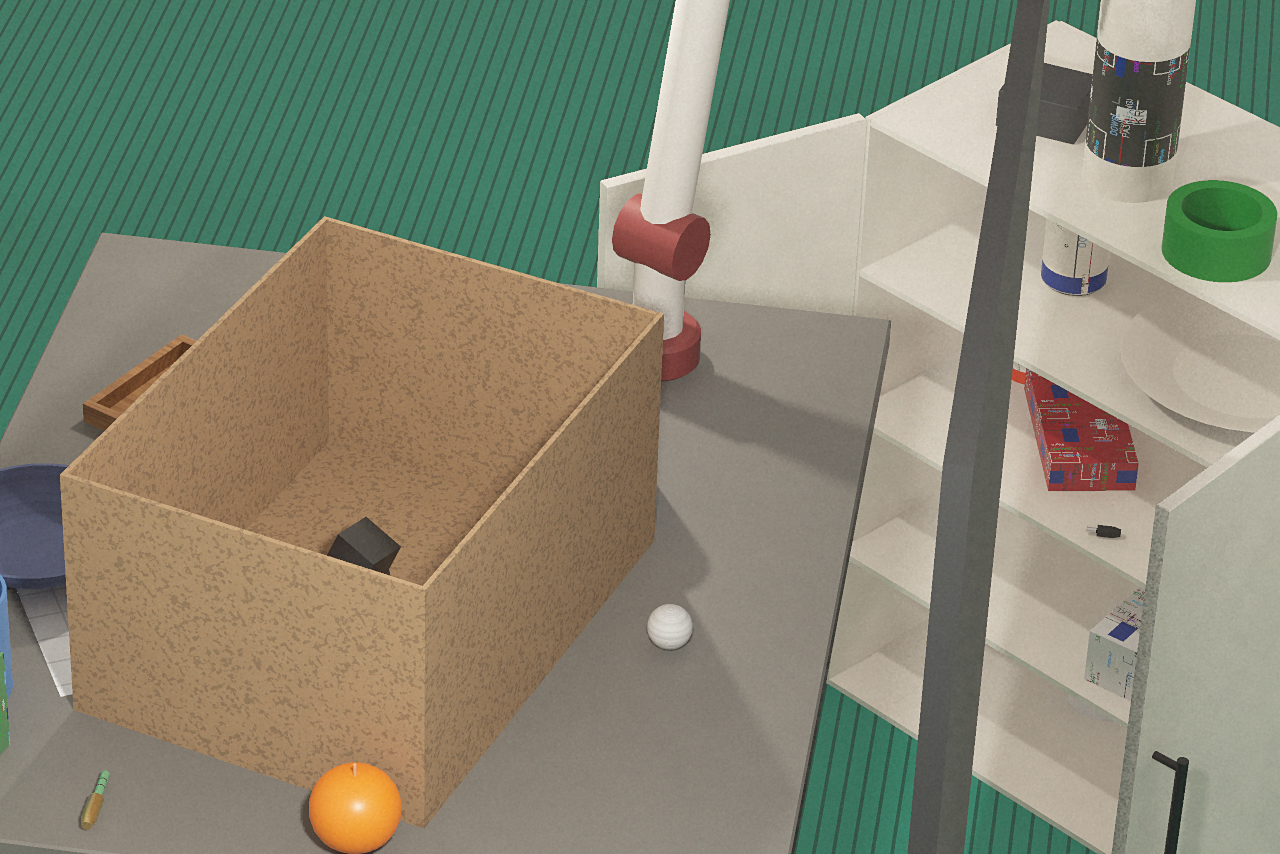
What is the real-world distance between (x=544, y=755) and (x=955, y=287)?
1.17m

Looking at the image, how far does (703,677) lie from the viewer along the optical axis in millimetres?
3240

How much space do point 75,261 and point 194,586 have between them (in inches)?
84.93

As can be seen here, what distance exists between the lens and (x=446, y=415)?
3.40 meters

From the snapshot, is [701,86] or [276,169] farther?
[276,169]

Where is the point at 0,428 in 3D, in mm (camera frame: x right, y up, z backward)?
(-741, -2, -4862)

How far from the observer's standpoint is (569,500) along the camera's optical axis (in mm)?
3176

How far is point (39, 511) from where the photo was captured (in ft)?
11.07

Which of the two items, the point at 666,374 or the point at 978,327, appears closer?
the point at 978,327

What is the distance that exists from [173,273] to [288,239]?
1.53m

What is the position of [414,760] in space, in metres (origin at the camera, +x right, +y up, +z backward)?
(-0.164, -0.243, -3.050)

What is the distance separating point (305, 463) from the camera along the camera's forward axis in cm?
344.4

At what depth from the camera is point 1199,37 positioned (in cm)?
570.3

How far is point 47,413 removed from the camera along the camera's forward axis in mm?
3501

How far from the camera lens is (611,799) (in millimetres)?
3117

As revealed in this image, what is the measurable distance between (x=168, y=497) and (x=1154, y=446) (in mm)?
1384

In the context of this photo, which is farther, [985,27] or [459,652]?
[985,27]

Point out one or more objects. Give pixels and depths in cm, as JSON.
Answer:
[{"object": "block", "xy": [365, 546], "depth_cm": 325.3}]
